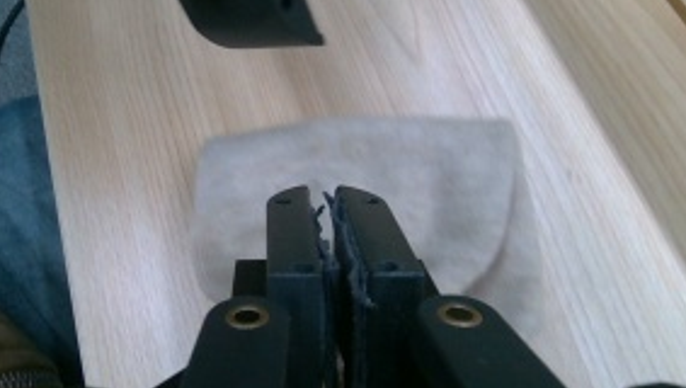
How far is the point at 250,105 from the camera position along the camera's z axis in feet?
0.559

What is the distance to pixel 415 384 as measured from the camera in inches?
2.66

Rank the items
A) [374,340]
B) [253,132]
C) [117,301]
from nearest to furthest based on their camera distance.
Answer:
[374,340] < [117,301] < [253,132]

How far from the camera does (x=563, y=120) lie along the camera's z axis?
17.3 centimetres

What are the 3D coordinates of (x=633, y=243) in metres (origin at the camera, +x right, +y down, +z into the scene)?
(0.082, 0.014, 0.160)

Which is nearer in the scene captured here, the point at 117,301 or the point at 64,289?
the point at 117,301

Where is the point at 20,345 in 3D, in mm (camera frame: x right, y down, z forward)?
(-133, 63, 203)

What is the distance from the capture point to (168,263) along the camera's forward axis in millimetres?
151

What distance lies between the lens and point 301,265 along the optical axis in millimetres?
69

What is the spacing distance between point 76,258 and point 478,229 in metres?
0.119

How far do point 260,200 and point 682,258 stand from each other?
120mm

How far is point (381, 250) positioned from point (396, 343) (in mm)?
12

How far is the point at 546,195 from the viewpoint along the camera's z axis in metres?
0.164

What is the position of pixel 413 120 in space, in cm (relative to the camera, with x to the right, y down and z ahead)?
(2.2, -2.3, 17.0)

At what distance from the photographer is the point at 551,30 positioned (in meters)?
0.185

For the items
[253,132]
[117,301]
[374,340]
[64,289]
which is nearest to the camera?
[374,340]

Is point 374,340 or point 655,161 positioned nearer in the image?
point 374,340

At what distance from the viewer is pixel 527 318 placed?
0.151 meters

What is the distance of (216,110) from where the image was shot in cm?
16.9

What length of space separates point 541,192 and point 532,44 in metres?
0.052

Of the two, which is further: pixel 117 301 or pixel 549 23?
pixel 549 23

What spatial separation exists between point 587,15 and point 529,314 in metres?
0.104

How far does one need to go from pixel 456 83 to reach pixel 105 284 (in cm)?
12.6
